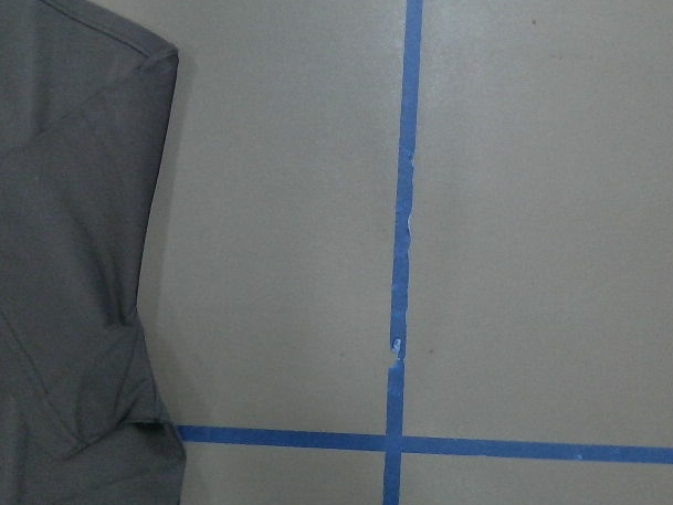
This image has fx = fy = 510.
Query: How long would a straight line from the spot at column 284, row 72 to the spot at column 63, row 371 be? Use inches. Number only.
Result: 9.0
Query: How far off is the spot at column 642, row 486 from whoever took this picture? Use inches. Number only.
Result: 12.1
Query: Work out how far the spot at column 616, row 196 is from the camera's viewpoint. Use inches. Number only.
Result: 12.4
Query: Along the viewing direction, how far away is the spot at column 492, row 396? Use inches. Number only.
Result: 12.2
